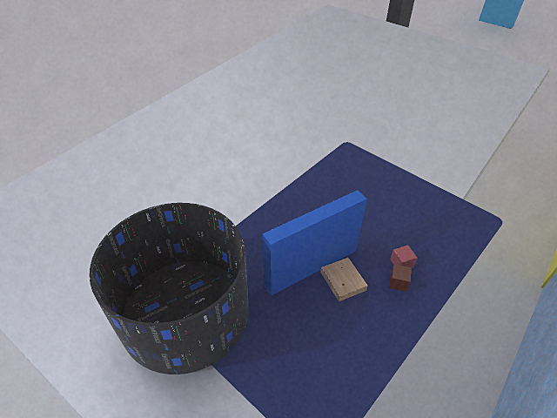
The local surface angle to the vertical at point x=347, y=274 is 90 deg.
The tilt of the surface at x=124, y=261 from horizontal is 89 deg.
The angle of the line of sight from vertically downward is 44 deg.
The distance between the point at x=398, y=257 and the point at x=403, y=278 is 0.050m.
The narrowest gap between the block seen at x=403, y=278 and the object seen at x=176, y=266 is 0.269m.
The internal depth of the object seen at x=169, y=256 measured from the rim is 0.160m.
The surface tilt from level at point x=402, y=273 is 0 deg.
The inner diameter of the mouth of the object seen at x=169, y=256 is 0.227m.
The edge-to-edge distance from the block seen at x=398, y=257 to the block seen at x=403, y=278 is 0.008m.
